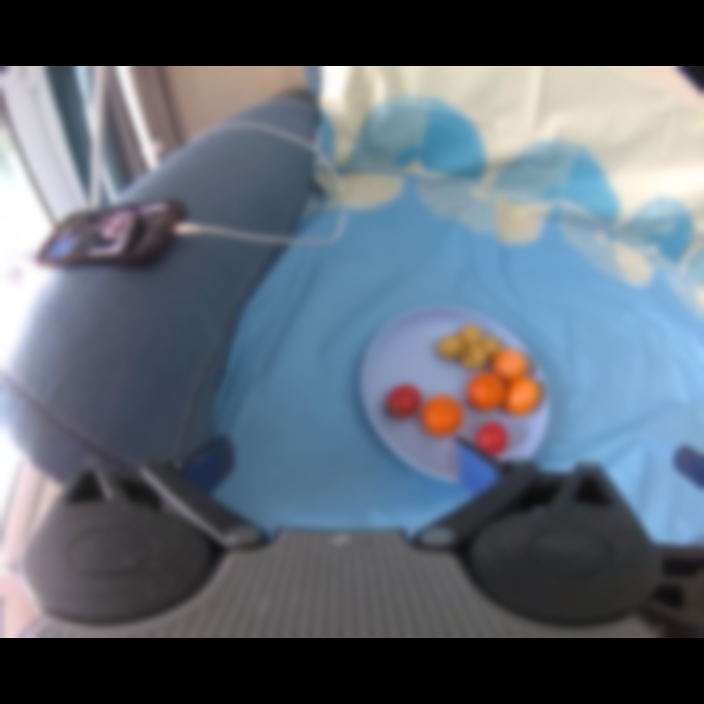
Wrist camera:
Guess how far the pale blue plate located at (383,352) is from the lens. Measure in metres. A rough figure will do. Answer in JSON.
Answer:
{"estimate_m": 0.32}
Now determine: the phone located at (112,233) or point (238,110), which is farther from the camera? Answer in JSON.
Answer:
{"estimate": "point (238,110)"}
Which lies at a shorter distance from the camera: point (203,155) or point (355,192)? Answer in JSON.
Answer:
{"estimate": "point (203,155)"}
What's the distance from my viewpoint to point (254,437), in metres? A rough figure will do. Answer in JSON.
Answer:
{"estimate_m": 0.29}
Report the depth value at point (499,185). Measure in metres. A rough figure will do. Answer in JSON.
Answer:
{"estimate_m": 0.50}
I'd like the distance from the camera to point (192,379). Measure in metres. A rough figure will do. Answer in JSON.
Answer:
{"estimate_m": 0.27}
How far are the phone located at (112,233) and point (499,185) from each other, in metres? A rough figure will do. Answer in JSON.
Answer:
{"estimate_m": 0.61}
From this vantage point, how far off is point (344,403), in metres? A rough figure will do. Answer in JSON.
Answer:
{"estimate_m": 0.31}
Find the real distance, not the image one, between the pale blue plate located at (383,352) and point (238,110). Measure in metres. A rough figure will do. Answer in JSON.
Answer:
{"estimate_m": 0.79}
